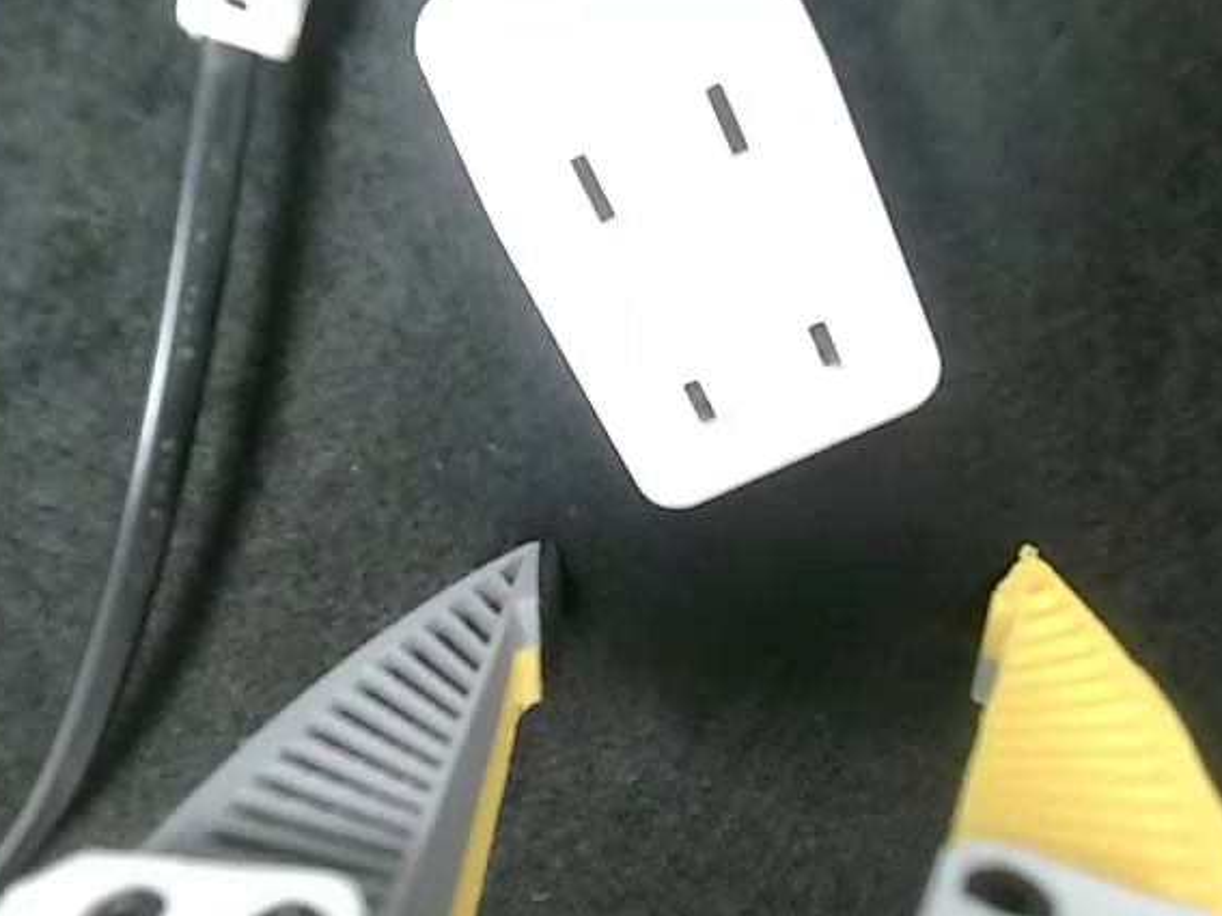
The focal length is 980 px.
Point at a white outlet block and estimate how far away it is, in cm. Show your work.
Position in the image: (679, 218)
Edges: (505, 249), (840, 97)
Span in the image = √((840 - 505)² + (249 - 97)²) = 368 px
Physical span ≈ 3.0 cm
Depth = focal length · physical span / span in the image = 980 · 3.0 / 368 = 8.0 cm
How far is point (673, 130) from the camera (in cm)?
7.8
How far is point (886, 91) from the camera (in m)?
0.096
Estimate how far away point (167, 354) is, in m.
0.092
